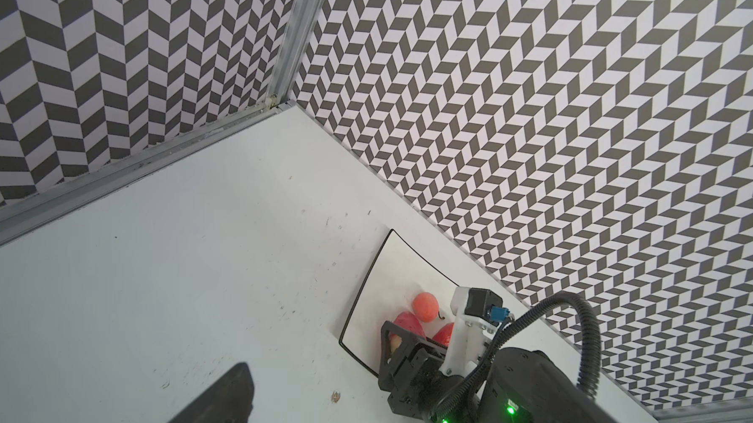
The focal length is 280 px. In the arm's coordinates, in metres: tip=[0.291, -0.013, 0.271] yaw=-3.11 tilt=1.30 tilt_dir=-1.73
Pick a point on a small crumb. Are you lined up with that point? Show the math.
Small crumb: pixel (336, 396)
Spot straight below the gripper: below the image
Gap right in the image ~ 0.114 m
Gap up in the image ~ 0.057 m
Image right, in the arm's axes = (cos(yaw), sin(yaw)) = (cos(-3.11), sin(-3.11)) = (-1.000, -0.032)
Image up, in the arm's axes = (-sin(yaw), cos(yaw)) = (0.032, -1.000)
Move = gap right * image right + gap up * image up = 0.114 * (-1.000, -0.032) + 0.057 * (0.032, -1.000) = (-0.112, -0.061) m
Target = tip + move = (0.291, -0.013) + (-0.112, -0.061) = (0.179, -0.074) m
Length of the move = sqrt((-0.112)**2 + (-0.061)**2) = 0.128 m
Lined up (within 0.02 m)? 0.128 >= 0.02, so no
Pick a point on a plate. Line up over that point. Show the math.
Plate: pixel (388, 272)
Spot straight below the gripper: below the image
Gap right in the image ~ 0.194 m
Gap up in the image ~ 0.240 m
Image right, in the arm's axes = (cos(yaw), sin(yaw)) = (cos(-3.11), sin(-3.11)) = (-1.000, -0.032)
Image up, in the arm's axes = (-sin(yaw), cos(yaw)) = (0.032, -1.000)
Move = gap right * image right + gap up * image up = 0.194 * (-1.000, -0.032) + 0.240 * (0.032, -1.000) = (-0.186, -0.246) m
Target = tip + move = (0.291, -0.013) + (-0.186, -0.246) = (0.105, -0.259) m
Length of the move = sqrt((-0.186)**2 + (-0.246)**2) = 0.308 m
Lined up before the move (within 0.02 m)? 0.308 >= 0.02, so no
